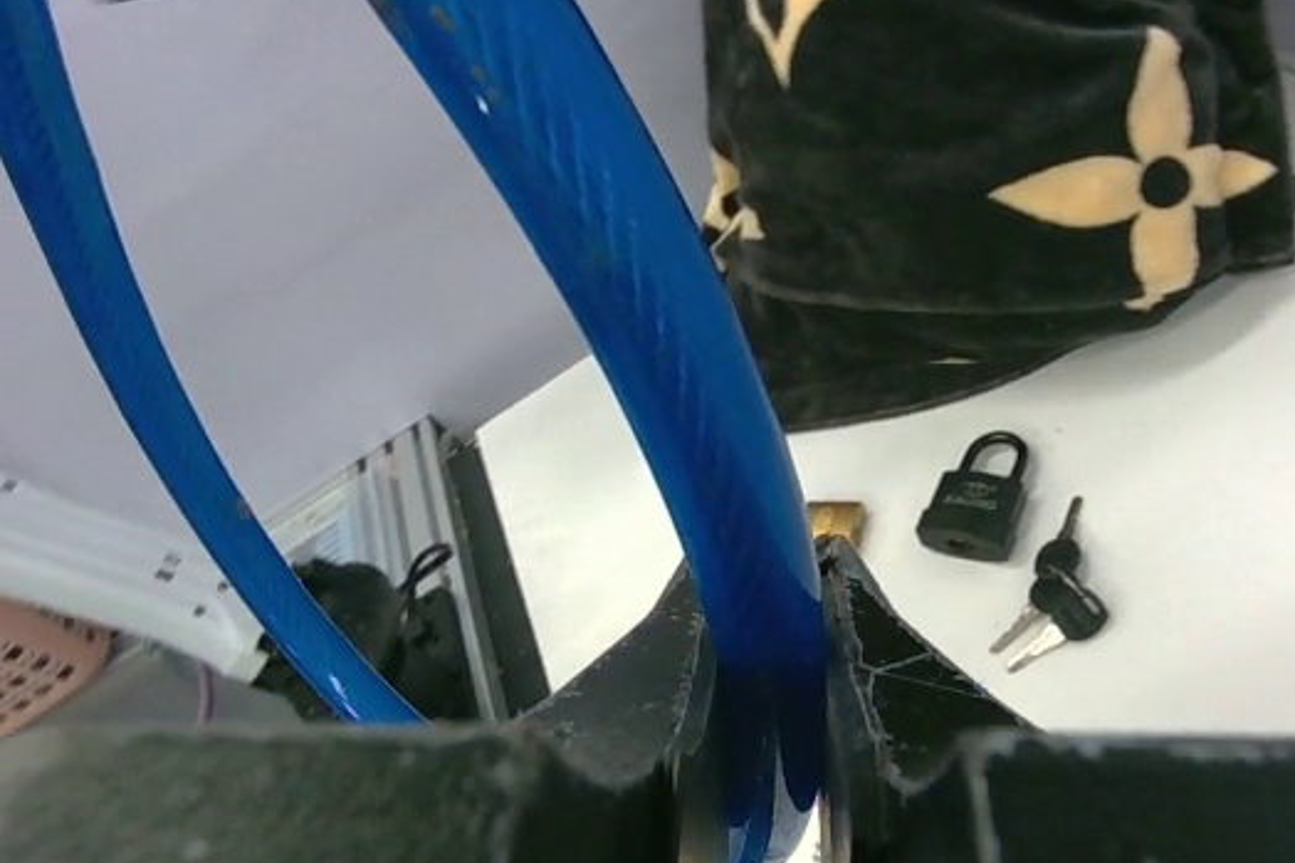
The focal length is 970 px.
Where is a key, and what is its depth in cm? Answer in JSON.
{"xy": [1078, 614], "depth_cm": 52.5}
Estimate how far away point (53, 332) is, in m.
0.714
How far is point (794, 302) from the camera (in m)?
0.648
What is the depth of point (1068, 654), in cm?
52.6
